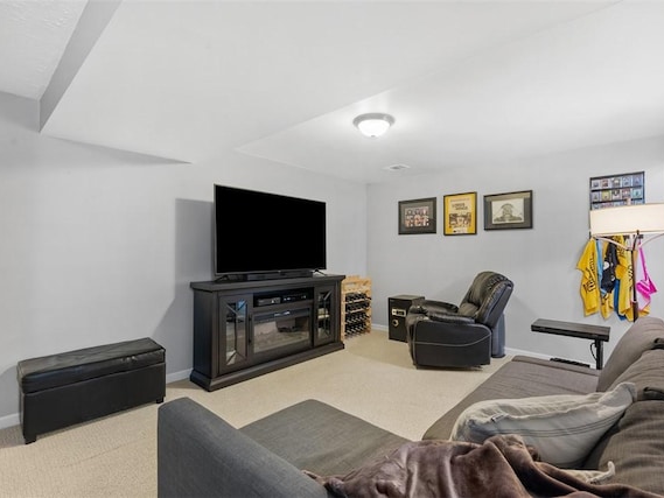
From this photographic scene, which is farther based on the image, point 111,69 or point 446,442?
point 111,69

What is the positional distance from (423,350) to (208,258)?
241 centimetres

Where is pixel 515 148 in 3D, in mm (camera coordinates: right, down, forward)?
(1981, -1082, 3707)

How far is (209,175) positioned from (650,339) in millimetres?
3666

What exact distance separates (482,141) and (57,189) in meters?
3.76

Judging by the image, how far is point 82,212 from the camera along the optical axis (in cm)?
290

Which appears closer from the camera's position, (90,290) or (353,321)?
(90,290)

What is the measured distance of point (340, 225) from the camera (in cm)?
526

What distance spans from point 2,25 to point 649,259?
16.8ft

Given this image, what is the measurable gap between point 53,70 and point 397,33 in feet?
7.25

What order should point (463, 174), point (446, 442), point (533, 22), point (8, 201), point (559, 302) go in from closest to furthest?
point (446, 442) → point (533, 22) → point (8, 201) → point (559, 302) → point (463, 174)

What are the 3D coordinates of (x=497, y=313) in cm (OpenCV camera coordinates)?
(171, 66, 353)

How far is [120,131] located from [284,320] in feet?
7.51

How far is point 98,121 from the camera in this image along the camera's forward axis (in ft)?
8.06

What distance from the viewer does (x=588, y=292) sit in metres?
3.56

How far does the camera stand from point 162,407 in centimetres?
126

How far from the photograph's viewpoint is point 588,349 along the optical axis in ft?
11.7

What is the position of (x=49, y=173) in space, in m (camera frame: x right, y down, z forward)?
(-2.15, -0.58, 2.75)

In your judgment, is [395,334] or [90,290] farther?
[395,334]

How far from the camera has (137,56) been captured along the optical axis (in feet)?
5.43

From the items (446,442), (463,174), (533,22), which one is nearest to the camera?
(446,442)

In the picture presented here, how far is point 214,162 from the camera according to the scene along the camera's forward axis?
148 inches

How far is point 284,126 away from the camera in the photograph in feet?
8.44
